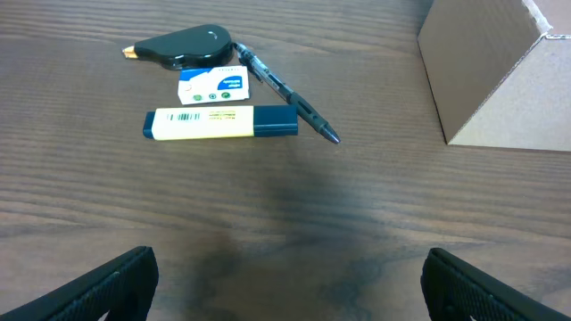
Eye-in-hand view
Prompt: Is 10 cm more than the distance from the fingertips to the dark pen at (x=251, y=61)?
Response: no

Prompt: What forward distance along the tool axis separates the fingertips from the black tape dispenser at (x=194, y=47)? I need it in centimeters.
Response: 20.0 cm

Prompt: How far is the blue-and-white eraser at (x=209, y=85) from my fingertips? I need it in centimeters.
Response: 17.8 cm

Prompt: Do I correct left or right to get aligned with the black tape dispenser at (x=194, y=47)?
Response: left

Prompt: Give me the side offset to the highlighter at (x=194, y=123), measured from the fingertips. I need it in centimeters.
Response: left: 6.8 cm

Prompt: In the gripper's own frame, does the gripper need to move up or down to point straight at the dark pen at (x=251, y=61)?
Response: up

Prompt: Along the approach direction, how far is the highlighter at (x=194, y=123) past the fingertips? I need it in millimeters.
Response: 134 mm

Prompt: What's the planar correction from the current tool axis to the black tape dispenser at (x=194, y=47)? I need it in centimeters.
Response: left: 8.1 cm / up: 5.0 cm

